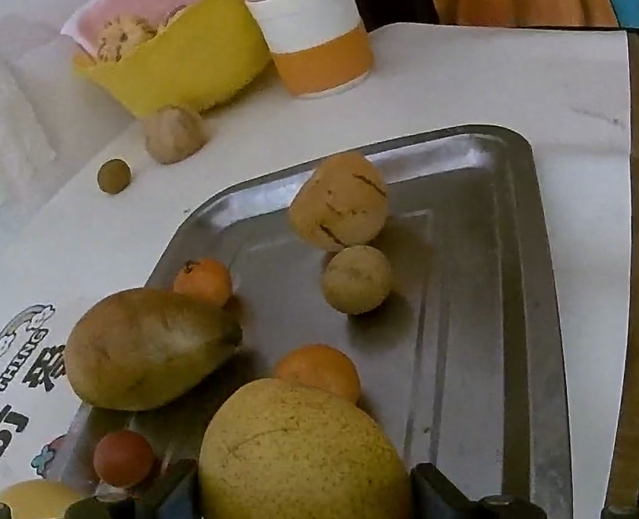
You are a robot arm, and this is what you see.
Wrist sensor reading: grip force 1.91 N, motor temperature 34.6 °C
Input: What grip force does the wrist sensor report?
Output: The wrist sensor reports a grip force of 1.91 N.
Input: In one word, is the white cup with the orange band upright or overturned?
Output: Upright
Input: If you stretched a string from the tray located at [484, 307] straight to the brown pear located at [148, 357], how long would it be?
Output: approximately 13.1 cm
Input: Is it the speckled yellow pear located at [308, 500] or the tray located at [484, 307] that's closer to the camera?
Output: the speckled yellow pear
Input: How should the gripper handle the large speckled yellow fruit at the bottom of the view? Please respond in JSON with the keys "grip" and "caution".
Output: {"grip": "gentle and even from both sides", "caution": "avoid squeezing hard, as the skin may bruise"}
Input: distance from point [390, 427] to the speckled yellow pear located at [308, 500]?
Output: approximately 8.5 cm
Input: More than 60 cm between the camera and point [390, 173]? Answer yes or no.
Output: no
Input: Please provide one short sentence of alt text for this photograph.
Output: A robot gripper is positioned at a metal tray holding assorted round produce on a white surface.
